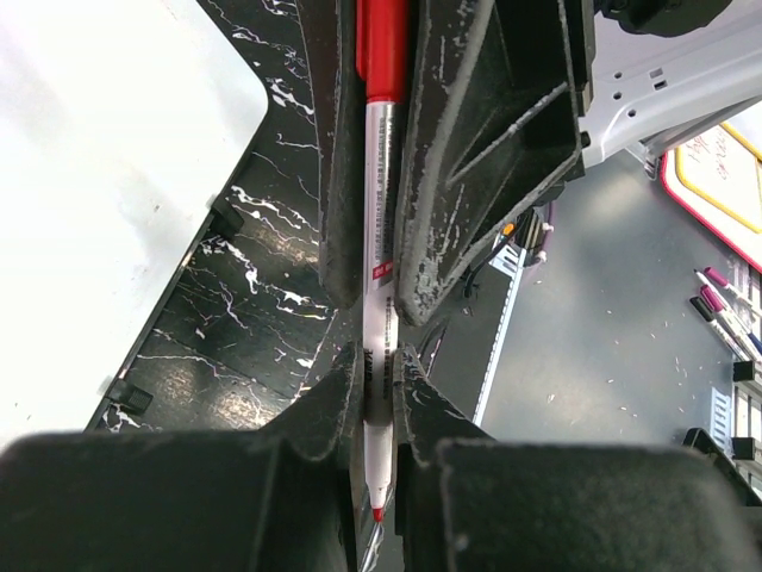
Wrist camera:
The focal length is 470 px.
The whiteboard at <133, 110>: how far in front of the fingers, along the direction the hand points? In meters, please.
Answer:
approximately 0.207m
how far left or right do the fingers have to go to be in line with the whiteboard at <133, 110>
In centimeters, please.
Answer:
left 16.5cm
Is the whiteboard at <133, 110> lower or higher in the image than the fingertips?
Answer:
higher
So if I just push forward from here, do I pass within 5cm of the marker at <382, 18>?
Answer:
no
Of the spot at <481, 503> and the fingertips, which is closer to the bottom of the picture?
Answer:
the spot at <481, 503>
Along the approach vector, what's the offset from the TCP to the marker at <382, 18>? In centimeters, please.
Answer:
approximately 4.5cm
